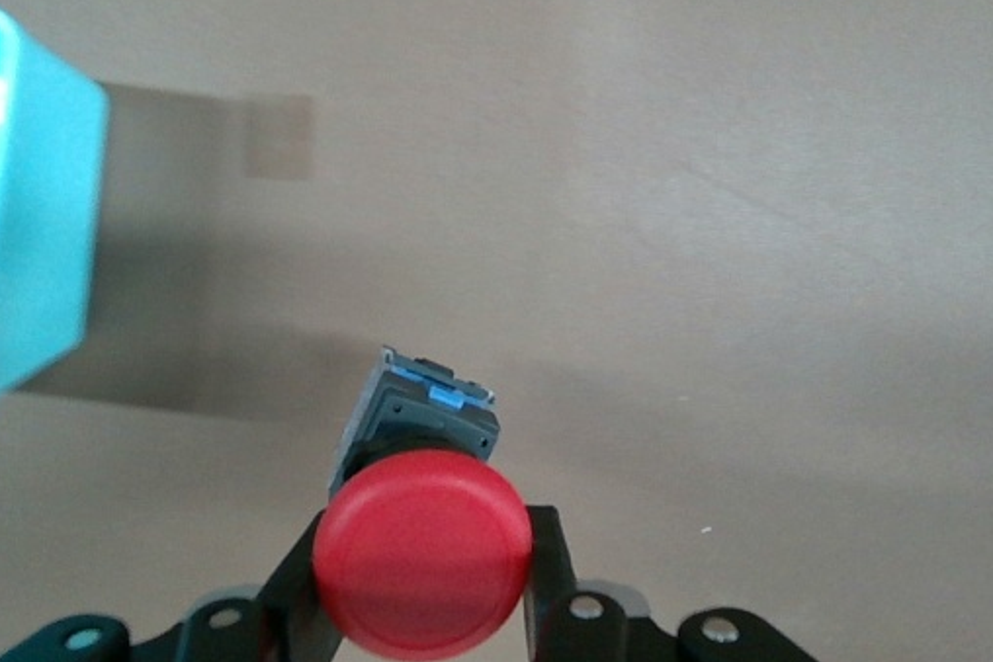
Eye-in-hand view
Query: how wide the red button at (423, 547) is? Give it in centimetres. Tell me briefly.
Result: The true width of the red button at (423, 547) is 3.8 centimetres.
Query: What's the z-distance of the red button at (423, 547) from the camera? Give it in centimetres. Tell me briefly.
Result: In this image, the depth of the red button at (423, 547) is roughly 13.3 centimetres.
